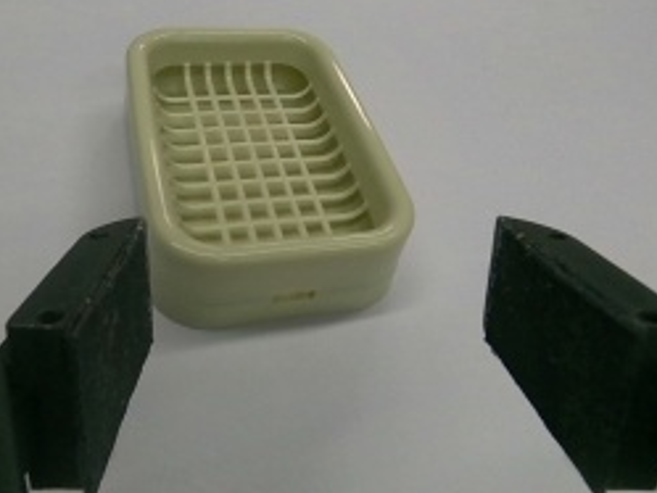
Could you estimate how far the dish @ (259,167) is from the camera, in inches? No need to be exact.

8 in.

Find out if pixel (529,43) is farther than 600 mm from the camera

No.

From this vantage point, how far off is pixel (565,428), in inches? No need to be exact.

3 in.

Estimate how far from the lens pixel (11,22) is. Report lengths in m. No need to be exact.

0.26 m.

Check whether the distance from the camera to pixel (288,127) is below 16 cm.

No.

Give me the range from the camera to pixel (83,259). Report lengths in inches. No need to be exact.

3 in.

